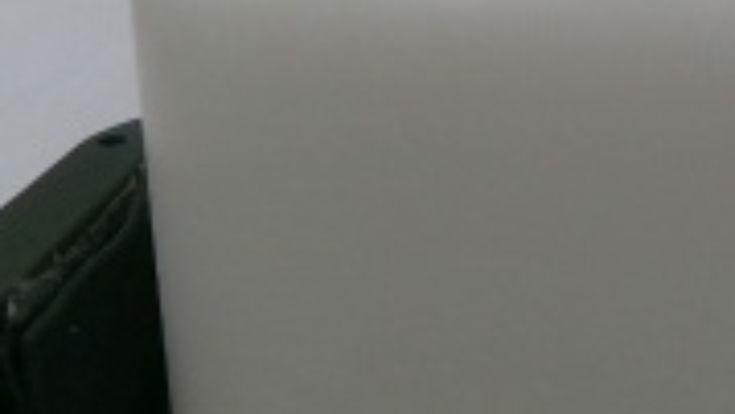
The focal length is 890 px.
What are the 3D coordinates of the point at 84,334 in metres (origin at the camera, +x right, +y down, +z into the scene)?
(-0.023, 0.010, 0.078)

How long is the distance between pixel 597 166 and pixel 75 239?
45 millimetres

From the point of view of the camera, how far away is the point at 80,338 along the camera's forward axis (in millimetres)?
77

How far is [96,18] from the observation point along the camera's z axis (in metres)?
0.342

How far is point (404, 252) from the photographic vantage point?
0.060 metres

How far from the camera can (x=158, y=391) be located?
89 mm

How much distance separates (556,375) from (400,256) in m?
0.014

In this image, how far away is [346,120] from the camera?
0.058 metres

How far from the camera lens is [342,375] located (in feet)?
0.213

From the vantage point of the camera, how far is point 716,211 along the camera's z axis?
0.182 feet

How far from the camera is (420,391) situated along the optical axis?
63mm

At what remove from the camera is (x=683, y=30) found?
5.3cm

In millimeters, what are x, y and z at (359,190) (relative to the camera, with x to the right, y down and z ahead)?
(0, -1, 60)

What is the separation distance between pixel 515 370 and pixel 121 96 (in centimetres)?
26.2

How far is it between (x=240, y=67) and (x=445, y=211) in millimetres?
17

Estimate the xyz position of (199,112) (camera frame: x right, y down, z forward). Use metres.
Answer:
(-0.011, -0.007, 0.063)
